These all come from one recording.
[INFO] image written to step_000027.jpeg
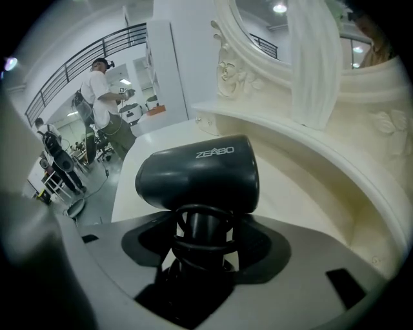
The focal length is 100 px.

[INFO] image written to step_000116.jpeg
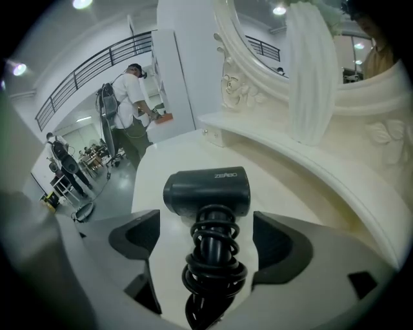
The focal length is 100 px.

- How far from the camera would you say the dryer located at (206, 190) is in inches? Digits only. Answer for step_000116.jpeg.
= 4.5
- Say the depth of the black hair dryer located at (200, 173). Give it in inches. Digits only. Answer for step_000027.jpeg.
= 3.4
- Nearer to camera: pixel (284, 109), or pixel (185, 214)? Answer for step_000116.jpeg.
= pixel (185, 214)
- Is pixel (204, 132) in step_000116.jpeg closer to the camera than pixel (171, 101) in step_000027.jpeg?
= Yes.
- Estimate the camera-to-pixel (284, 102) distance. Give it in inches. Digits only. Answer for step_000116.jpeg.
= 6.5
